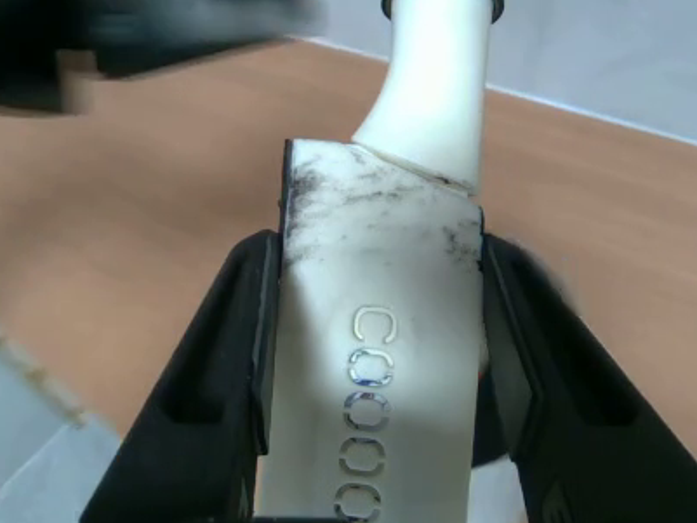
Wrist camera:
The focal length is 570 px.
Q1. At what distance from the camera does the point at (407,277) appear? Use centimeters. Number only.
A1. 12.3

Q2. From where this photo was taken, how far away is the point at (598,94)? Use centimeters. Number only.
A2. 65.6

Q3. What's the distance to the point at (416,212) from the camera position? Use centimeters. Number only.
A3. 12.5

